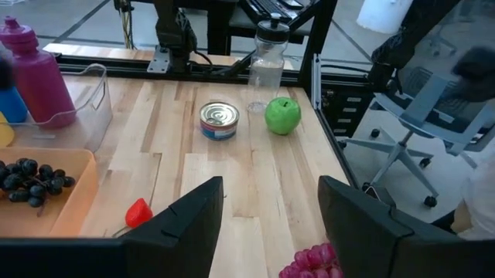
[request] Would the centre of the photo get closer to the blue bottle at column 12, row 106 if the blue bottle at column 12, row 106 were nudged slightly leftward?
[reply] no
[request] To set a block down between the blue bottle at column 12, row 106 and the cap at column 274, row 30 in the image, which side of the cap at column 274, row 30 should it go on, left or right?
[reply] left
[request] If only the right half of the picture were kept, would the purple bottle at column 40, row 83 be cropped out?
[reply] yes
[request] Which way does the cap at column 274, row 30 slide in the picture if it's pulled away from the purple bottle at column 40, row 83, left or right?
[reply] right
